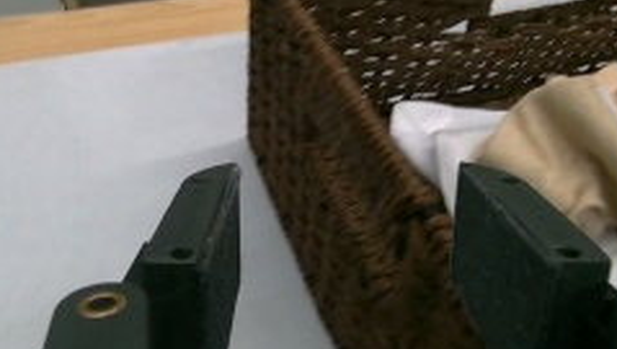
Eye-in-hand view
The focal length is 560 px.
<question>Am I right that the surface at column 37, row 246 is closer to the camera than the surface at column 460, row 27, or not? Answer yes or no.</question>
<answer>yes</answer>
<question>how far away is the surface at column 212, row 42 from the camera in this shot
Tell me briefly.</question>
<answer>Close to 0.421 m.</answer>
<question>which is nearer, the surface at column 385, row 267 or the surface at column 73, row 218
Answer in a sentence.</question>
<answer>The closer one is the surface at column 385, row 267.</answer>
<question>Camera-wise, the surface at column 259, row 254 or the surface at column 373, row 130, which is closer? Answer in a sentence.</question>
<answer>The surface at column 373, row 130 is closest.</answer>
